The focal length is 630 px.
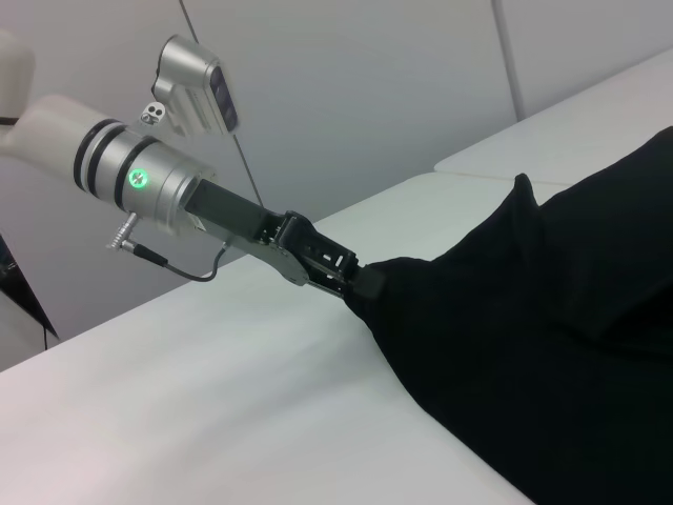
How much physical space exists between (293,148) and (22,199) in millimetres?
354

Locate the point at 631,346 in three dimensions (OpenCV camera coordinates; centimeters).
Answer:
(16.3, 5.2, 36.4)

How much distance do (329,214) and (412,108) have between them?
193mm

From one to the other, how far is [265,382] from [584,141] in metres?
0.484

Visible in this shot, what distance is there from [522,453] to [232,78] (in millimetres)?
664

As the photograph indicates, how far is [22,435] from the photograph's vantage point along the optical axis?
52.7cm

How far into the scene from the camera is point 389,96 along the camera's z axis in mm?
903

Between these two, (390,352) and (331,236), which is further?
(331,236)

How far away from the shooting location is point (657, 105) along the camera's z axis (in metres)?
0.770

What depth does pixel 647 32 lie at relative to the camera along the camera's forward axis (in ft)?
3.245

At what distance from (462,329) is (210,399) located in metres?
0.192

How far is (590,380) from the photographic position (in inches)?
13.77

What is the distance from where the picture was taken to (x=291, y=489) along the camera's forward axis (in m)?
0.353

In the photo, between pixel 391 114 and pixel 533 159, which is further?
pixel 391 114

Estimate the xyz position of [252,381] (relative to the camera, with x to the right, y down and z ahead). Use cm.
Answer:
(-6.7, 9.5, 47.9)

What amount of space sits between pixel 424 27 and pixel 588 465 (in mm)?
716

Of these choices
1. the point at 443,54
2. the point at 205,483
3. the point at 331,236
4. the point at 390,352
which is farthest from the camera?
the point at 443,54

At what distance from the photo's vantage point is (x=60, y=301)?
0.863 metres

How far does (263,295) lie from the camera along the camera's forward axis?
2.079 feet

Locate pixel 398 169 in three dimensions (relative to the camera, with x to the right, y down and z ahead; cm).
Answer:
(8.2, -12.5, 94.3)

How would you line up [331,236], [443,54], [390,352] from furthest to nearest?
1. [443,54]
2. [331,236]
3. [390,352]

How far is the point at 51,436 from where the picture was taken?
1.669 feet

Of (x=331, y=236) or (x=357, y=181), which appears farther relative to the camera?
(x=357, y=181)
